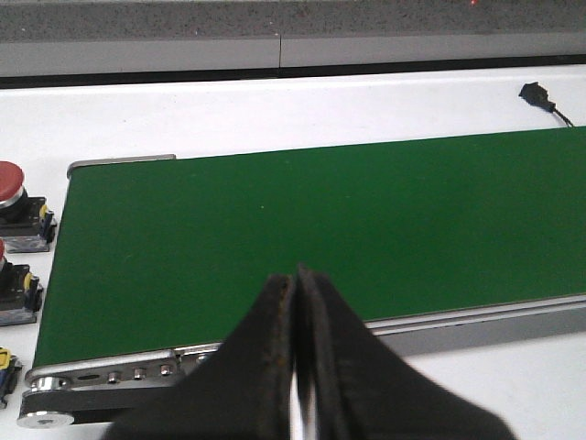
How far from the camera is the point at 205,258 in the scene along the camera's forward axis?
296 millimetres

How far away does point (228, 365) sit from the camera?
6.6 centimetres

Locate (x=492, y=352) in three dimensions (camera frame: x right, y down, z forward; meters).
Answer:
(0.146, 0.112, 0.334)

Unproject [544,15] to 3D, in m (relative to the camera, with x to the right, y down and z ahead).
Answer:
(0.279, -0.205, 0.504)

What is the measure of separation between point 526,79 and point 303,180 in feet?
1.194

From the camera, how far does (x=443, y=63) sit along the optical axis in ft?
1.832

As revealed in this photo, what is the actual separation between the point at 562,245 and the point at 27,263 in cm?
40.3

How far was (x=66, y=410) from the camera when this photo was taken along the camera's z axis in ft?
0.777

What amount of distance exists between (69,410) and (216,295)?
96 mm

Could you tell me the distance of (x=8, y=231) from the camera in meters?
0.345

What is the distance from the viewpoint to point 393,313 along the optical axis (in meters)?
0.277

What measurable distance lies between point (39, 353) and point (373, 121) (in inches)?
14.58

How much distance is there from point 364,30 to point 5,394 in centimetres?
45.7

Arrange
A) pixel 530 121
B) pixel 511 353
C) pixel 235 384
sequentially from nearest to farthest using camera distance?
pixel 235 384 → pixel 511 353 → pixel 530 121

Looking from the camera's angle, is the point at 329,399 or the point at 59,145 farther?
the point at 59,145

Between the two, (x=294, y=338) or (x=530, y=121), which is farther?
(x=530, y=121)

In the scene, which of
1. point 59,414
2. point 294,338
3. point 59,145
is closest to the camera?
point 294,338

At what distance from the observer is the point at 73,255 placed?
0.293 m

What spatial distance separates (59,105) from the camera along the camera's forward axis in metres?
0.478

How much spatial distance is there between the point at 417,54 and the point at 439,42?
0.027 m

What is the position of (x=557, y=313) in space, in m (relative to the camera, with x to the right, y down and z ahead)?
(0.175, 0.076, 0.301)

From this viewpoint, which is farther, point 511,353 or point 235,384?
point 511,353

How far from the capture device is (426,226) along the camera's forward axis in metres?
0.319
